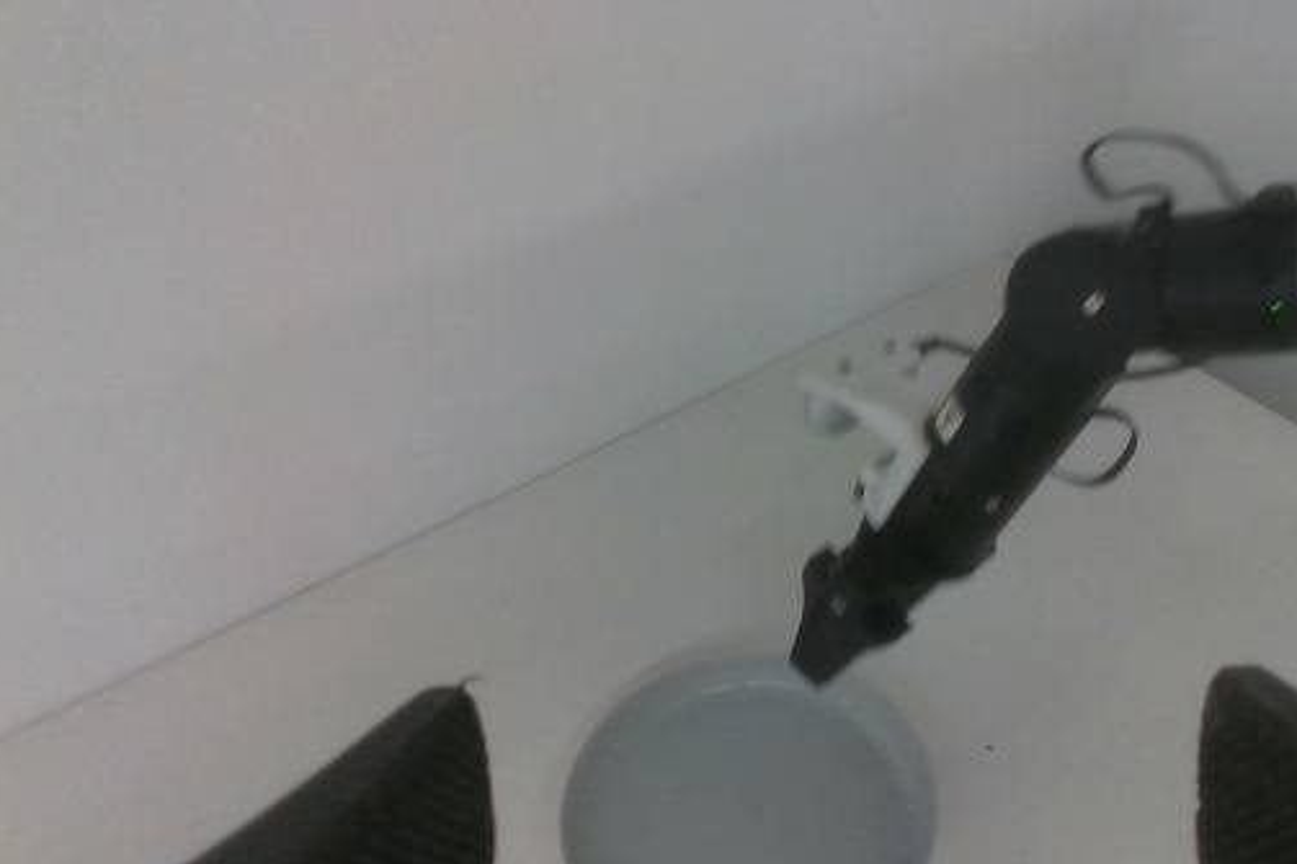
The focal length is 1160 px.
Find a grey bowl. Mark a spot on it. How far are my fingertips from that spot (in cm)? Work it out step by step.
Where the fingertips would meet: at (853, 750), depth ≈ 11.9 cm
Grey bowl: at (749, 795), depth ≈ 60.7 cm
Ahead = object depth - fingertip depth = 60.7 - 11.9 = 48.8 cm
Right of the fingertips ≈ -3.9 cm
Down from the fingertips ≈ 14.1 cm
Distance = √(ahead² + right² + down²) = √(48.8² + (-3.9)² + 14.1²) = 50.9 cm
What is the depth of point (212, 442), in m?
0.618
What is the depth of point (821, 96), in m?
0.761
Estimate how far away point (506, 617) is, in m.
0.699
